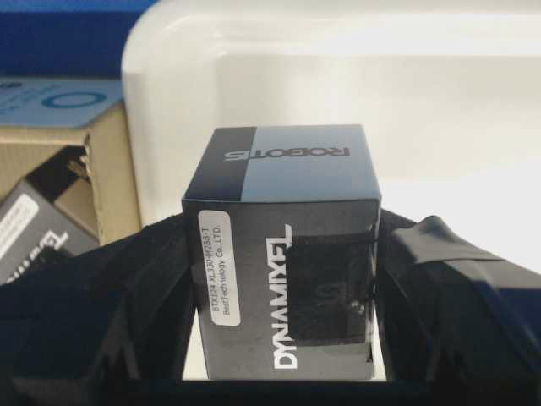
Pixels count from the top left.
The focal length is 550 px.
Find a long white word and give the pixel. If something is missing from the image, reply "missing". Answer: (283, 288)
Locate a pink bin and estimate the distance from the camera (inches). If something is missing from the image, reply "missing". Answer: missing
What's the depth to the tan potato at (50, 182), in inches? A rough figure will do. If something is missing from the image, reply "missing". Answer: missing
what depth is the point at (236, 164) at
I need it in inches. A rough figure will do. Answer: 6 in
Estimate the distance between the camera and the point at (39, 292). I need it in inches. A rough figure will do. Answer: 3 in
